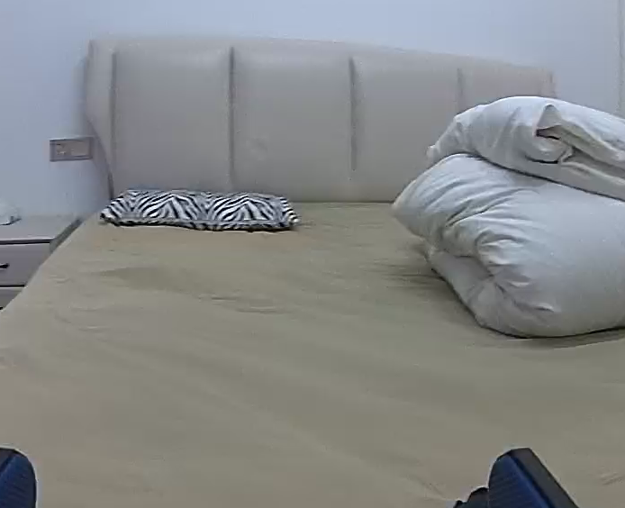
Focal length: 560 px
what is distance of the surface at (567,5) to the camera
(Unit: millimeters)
2308 millimeters.
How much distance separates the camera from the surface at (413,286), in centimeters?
112.3 centimeters.
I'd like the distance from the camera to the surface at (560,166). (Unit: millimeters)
883 millimeters.
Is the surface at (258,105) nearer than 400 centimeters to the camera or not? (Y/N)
Y.
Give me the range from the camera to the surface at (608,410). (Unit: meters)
0.624 meters.
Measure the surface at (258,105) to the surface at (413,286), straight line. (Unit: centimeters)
111.7 centimeters.
